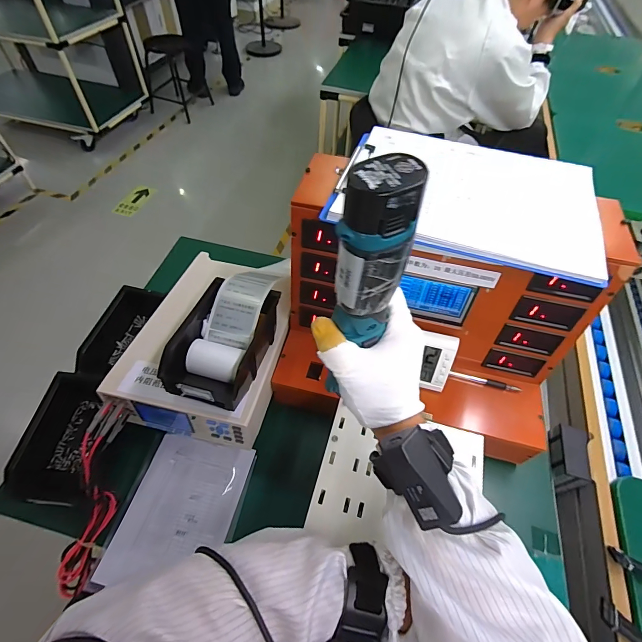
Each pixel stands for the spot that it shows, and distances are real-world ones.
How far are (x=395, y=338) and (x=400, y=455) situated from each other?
0.09m

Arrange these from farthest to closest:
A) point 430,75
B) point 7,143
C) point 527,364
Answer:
point 7,143 > point 430,75 > point 527,364

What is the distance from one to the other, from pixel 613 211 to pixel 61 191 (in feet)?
8.91

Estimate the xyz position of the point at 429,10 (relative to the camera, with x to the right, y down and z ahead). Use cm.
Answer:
(28.1, -80.6, 93.8)

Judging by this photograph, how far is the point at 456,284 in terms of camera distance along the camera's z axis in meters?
0.48

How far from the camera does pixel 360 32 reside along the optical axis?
1738 millimetres

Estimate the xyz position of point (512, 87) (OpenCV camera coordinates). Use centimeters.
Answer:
(50.0, -61.0, 94.3)

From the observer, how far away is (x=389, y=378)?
0.29 metres

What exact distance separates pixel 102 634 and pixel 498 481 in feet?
1.76

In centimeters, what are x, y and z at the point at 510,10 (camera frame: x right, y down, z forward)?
(46.5, -76.1, 88.6)

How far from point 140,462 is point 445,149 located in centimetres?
63.9

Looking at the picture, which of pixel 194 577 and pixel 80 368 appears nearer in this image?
pixel 194 577

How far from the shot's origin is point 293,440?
563 mm

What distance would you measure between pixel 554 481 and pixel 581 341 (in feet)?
0.85

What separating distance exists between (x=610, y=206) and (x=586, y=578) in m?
0.50

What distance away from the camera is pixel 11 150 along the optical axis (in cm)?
209.2

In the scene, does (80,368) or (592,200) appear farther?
(80,368)

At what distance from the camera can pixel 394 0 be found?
5.749 ft

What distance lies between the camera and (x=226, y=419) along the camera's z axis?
464mm

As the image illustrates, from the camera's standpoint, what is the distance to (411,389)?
1.012 ft

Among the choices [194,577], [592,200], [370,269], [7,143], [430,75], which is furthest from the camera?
[7,143]

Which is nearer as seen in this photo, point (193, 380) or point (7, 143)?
point (193, 380)

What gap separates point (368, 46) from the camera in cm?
178.1
